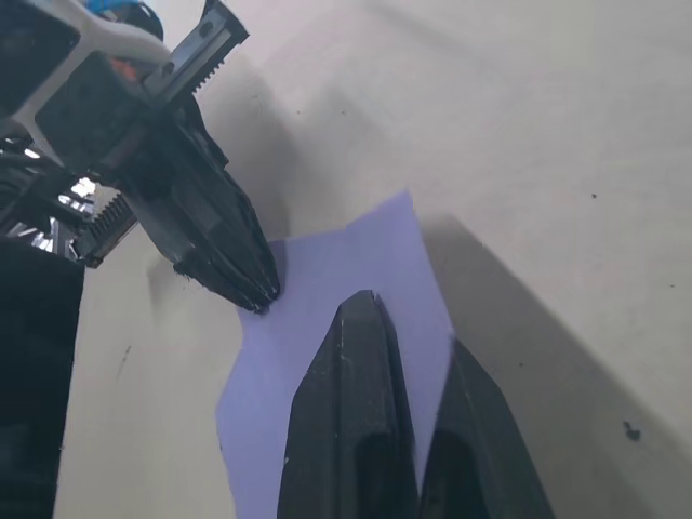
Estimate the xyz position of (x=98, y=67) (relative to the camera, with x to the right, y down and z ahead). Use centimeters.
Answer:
(-7.9, -6.1, 13.5)

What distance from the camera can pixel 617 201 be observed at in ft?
0.31

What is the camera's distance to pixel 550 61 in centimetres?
12.3

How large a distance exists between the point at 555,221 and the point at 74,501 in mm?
192

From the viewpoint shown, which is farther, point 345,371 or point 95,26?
point 95,26

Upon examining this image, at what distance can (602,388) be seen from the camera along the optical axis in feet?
0.27

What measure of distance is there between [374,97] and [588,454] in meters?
0.13

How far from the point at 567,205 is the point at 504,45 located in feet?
0.22

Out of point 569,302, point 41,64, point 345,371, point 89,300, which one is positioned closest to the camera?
point 345,371

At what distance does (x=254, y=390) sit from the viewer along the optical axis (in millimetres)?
126

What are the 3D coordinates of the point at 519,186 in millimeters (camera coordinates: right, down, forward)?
(46, -18, 111)

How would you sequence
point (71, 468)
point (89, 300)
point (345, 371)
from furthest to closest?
1. point (89, 300)
2. point (71, 468)
3. point (345, 371)

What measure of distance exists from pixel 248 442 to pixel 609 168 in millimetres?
117

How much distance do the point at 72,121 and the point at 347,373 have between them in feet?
0.41

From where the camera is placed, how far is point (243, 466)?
0.12m

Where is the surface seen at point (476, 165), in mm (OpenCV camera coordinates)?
(37, -26, 122)

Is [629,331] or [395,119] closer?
[629,331]

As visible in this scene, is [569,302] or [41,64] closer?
[569,302]

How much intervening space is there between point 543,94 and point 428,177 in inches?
1.55

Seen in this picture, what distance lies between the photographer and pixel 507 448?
0.06 meters

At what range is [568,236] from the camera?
99 millimetres

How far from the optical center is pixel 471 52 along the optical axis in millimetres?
143

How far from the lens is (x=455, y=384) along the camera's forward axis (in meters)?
0.07
